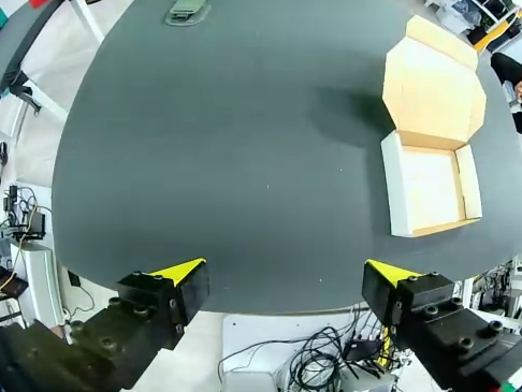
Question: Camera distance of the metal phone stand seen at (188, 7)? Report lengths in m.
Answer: Approximately 0.286 meters.

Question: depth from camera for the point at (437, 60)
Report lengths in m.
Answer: Close to 0.209 meters.

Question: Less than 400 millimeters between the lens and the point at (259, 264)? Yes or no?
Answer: yes

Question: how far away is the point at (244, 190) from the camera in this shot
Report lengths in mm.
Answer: 274 millimeters from the camera.

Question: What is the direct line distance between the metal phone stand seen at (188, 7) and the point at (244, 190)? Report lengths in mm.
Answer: approx 345 millimeters

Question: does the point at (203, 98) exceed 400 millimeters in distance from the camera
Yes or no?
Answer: no

